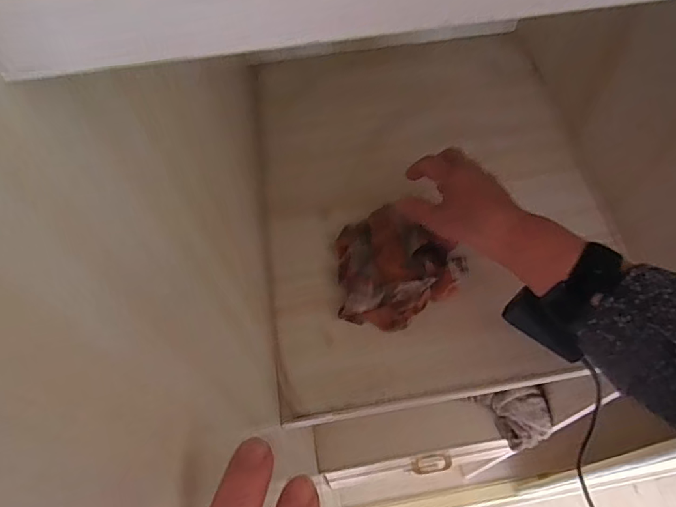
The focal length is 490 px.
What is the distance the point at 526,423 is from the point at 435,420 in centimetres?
15.5

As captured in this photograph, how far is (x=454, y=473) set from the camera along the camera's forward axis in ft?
5.369

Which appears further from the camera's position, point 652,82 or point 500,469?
point 500,469

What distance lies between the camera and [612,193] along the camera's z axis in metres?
0.585

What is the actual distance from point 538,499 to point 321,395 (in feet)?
4.753

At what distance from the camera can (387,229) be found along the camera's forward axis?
1.693 feet

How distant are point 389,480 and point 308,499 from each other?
5.100ft

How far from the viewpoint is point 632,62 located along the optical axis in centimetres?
50.4

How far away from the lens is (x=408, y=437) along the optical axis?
862 millimetres

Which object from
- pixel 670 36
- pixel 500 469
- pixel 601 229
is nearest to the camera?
pixel 670 36

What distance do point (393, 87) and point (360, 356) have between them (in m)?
0.410

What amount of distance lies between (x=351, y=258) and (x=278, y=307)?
92 millimetres

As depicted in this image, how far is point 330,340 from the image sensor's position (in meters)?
0.487

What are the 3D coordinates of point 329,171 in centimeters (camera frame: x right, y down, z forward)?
(-1.0, -10.6, 62.6)

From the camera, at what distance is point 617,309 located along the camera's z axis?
12.92 inches

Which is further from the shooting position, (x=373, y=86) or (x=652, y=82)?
(x=373, y=86)

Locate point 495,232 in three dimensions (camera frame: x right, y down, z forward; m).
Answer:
(0.127, -0.017, 0.386)

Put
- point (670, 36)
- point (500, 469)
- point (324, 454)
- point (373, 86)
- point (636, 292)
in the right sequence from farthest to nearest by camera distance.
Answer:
point (500, 469)
point (324, 454)
point (373, 86)
point (670, 36)
point (636, 292)

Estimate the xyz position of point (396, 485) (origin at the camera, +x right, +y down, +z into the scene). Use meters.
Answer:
(0.190, 0.752, 1.572)

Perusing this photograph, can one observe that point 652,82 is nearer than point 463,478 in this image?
Yes

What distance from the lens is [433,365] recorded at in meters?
0.480

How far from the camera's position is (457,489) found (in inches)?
63.57

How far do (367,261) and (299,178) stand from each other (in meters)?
0.164
